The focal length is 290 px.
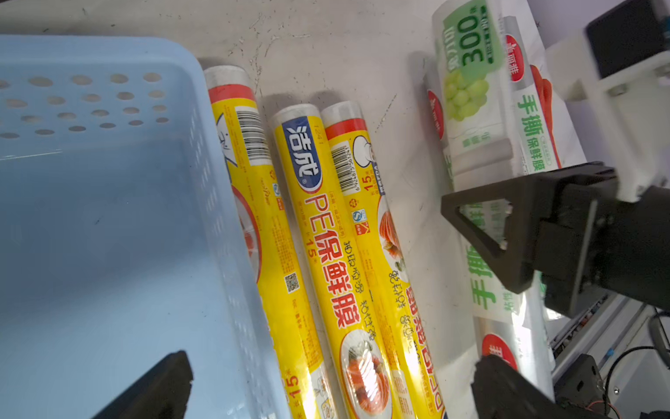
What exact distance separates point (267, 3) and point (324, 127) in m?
0.127

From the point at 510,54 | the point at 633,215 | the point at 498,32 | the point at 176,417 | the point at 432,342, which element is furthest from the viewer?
the point at 510,54

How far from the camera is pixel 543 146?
13.17 inches

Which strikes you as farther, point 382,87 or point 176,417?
point 382,87

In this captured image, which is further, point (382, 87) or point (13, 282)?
point (382, 87)

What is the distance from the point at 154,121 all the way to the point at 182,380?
0.529ft

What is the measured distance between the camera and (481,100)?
23.0 centimetres

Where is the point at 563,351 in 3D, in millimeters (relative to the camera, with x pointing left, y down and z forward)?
(-294, 170, 380)

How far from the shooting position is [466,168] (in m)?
0.240

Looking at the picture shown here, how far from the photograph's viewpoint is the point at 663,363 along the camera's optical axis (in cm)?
45.8

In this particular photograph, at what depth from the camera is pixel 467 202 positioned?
0.722 ft

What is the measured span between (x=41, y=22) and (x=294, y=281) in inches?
9.20

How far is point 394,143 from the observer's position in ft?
0.996

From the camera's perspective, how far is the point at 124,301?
0.629 feet

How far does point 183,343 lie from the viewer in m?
0.202

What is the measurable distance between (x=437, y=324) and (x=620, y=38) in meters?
0.242

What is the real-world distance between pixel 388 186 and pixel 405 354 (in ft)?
0.464

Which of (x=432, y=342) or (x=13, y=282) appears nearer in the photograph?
(x=13, y=282)

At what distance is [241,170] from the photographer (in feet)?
0.658

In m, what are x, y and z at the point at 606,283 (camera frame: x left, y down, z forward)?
(-0.154, 0.039, 0.166)

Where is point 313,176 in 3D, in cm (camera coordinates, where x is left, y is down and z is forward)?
(1.6, -2.3, 22.3)

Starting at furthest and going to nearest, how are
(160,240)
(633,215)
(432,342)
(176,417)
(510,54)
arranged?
1. (510,54)
2. (432,342)
3. (160,240)
4. (633,215)
5. (176,417)

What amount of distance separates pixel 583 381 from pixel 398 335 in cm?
30.5
